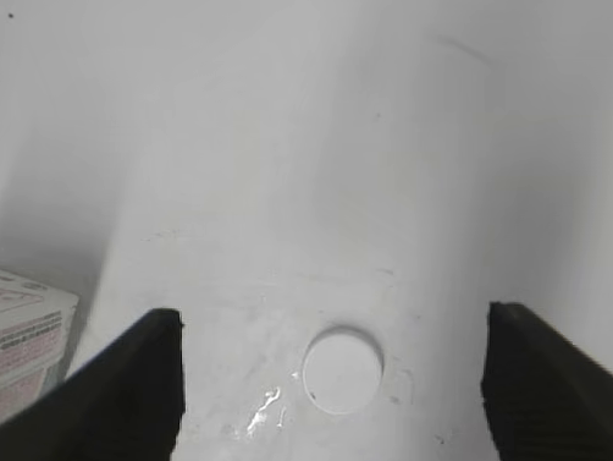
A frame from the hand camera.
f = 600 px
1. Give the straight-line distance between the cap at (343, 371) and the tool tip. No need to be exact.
approx. 7 inches
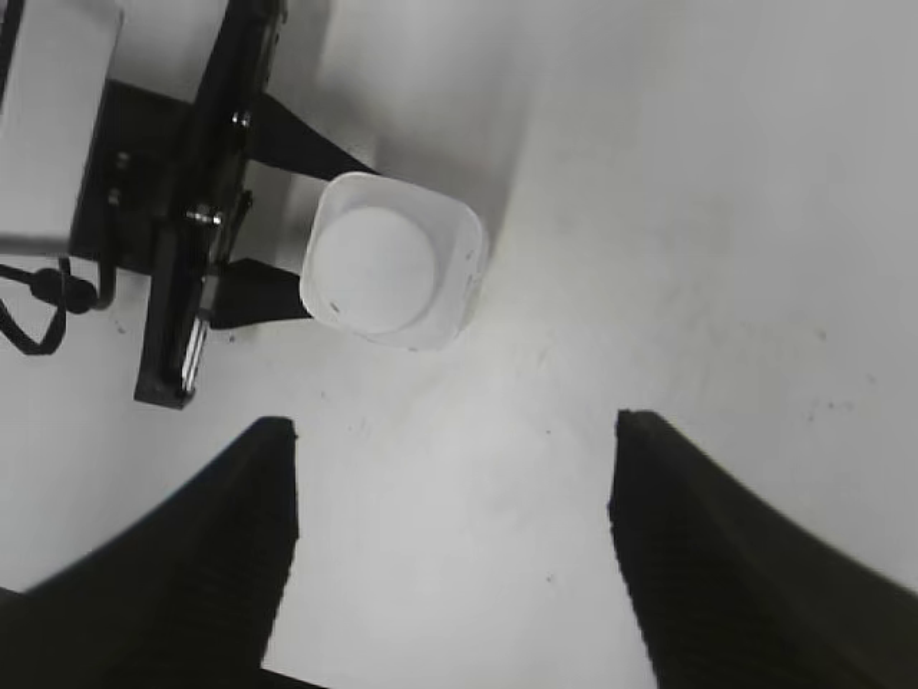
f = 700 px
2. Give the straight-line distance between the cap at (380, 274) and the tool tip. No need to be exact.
approx. 4 inches
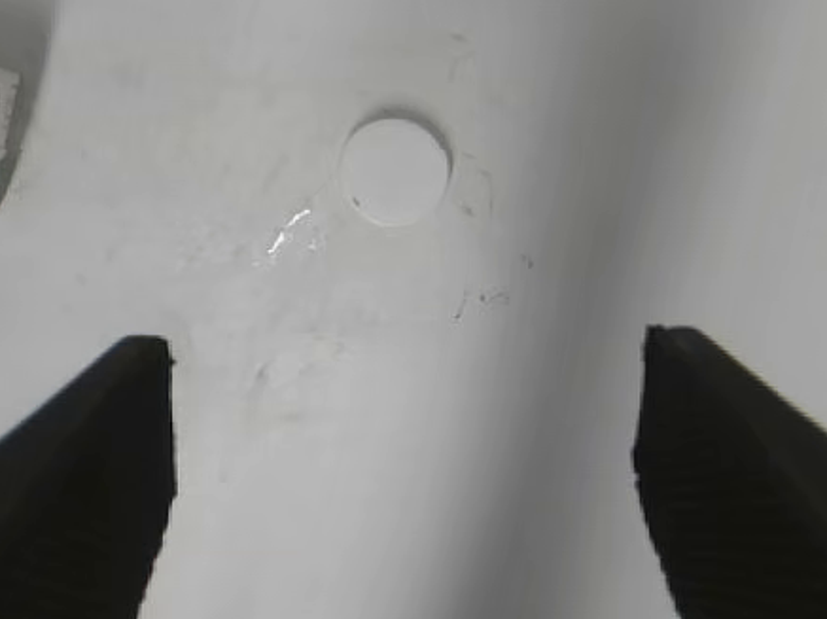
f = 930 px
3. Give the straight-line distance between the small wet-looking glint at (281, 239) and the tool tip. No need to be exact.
approx. 9 inches
